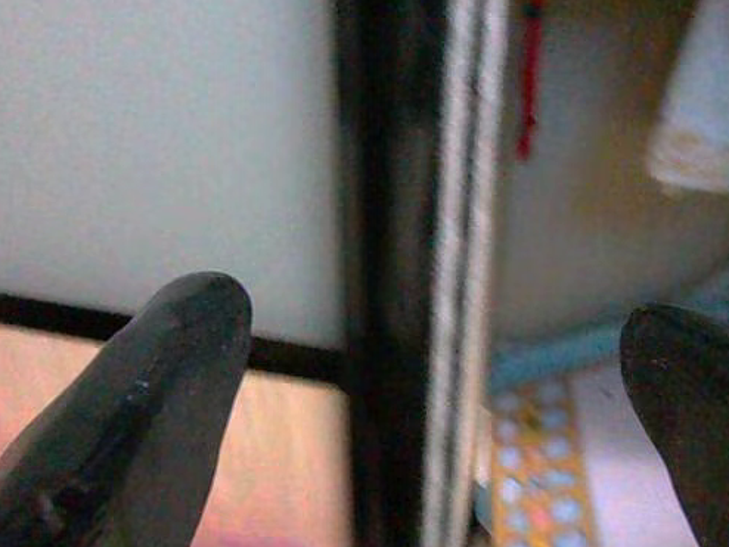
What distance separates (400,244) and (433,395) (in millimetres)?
83

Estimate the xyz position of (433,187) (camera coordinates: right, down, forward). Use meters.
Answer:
(0.027, -0.034, 0.237)

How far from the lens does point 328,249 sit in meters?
0.266

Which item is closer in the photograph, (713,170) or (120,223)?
(120,223)

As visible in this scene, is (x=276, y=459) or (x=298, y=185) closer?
(x=298, y=185)

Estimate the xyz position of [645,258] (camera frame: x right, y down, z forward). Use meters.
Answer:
(0.366, -0.019, 0.762)

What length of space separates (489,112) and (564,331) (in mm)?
664

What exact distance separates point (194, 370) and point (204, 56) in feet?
0.656

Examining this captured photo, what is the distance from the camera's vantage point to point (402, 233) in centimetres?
24.8

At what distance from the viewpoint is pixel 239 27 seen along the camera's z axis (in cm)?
23.3

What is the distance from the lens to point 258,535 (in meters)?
0.388

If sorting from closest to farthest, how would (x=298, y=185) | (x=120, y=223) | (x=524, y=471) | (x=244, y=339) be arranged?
(x=244, y=339), (x=298, y=185), (x=120, y=223), (x=524, y=471)

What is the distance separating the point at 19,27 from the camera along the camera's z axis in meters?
0.269

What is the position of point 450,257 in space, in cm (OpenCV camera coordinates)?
(3.7, -0.7, 25.6)

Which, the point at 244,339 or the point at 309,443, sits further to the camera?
the point at 309,443

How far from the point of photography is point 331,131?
9.37 inches

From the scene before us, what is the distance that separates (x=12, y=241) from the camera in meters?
0.336

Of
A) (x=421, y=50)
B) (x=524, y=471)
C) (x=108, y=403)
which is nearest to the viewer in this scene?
(x=108, y=403)

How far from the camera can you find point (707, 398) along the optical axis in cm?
7.5

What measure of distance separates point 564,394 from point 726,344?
729 mm

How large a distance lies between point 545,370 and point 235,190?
24.77 inches

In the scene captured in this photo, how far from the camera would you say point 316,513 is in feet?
1.163
